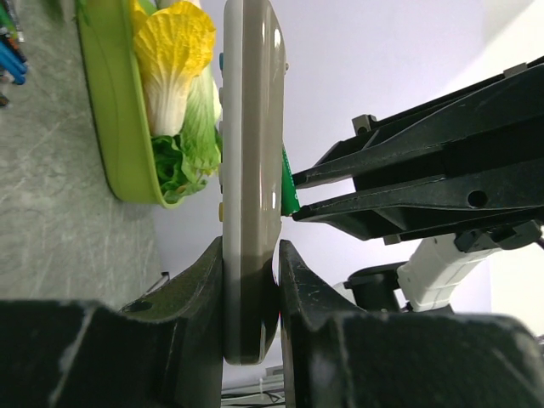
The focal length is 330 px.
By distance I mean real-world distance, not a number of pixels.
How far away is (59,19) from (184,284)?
482 millimetres

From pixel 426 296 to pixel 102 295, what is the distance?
0.425m

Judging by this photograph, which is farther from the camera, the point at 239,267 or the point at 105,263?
the point at 105,263

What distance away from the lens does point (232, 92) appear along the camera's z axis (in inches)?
4.19

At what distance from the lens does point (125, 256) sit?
1.764 feet

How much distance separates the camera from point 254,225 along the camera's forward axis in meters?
0.112

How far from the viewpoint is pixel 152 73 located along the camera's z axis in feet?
1.521

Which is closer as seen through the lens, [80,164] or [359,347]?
[359,347]

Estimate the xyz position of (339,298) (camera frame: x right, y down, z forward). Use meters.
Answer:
(0.017, 0.023, 0.082)

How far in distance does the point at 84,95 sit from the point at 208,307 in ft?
1.590

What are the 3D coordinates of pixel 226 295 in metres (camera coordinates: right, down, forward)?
(-0.015, 0.030, 0.113)

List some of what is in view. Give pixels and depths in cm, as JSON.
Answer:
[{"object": "remote", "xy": [251, 171], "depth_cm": 10.9}]

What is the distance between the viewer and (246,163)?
0.358ft

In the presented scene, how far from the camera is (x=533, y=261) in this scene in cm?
90.2

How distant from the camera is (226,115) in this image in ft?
0.354

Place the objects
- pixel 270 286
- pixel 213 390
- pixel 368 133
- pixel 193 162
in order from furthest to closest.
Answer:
1. pixel 193 162
2. pixel 368 133
3. pixel 270 286
4. pixel 213 390

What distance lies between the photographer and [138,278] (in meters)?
0.589

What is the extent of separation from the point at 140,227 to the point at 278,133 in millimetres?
577
